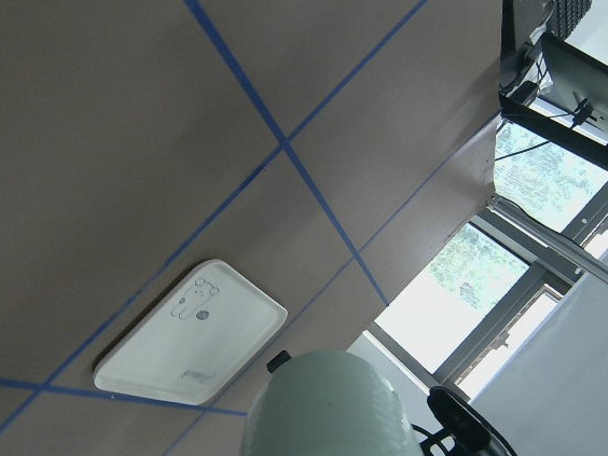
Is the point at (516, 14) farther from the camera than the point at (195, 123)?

Yes

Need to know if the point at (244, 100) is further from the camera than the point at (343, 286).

No

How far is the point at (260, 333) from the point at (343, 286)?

215 mm

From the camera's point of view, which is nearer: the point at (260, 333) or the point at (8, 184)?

The point at (8, 184)

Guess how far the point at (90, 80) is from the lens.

390 mm

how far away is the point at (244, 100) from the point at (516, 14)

658 mm

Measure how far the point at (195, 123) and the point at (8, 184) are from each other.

174 mm

